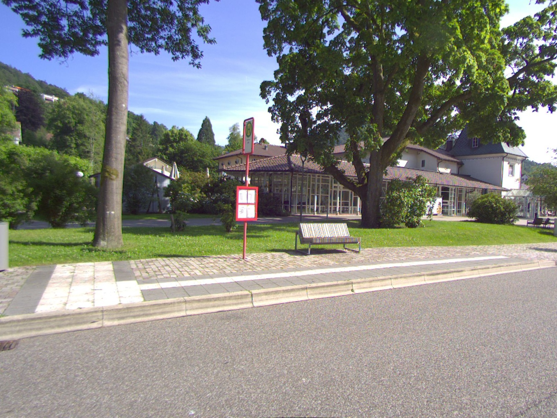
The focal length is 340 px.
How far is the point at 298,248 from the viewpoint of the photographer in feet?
31.1

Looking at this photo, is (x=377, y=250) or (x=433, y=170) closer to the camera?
(x=377, y=250)

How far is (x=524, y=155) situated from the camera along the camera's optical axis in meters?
45.4

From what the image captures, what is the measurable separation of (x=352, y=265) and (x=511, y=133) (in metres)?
18.0

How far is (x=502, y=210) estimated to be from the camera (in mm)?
20899

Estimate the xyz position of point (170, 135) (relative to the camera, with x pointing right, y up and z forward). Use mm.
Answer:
(-22452, 14684, 73441)

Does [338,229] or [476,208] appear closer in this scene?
[338,229]

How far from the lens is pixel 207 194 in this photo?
2894 cm

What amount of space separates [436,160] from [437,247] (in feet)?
120

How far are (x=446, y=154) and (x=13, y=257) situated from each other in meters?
47.3

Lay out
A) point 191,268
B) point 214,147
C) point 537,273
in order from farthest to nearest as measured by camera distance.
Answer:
point 214,147
point 537,273
point 191,268

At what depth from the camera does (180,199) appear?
75.3 feet

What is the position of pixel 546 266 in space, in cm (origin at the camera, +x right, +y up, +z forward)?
(744, -155, 902)

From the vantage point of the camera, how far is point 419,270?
7.24 meters

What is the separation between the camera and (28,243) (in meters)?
8.48

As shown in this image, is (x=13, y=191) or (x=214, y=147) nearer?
(x=13, y=191)

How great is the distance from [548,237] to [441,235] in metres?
7.54

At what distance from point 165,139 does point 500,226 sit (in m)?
69.3

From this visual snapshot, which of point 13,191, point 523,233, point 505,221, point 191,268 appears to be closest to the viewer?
point 191,268

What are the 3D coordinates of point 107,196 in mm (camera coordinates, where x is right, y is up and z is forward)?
(-4041, 273, 8456)

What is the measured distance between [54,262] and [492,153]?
50.0m

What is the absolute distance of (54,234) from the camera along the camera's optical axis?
33.1 feet

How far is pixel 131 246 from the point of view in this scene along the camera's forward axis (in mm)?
8512
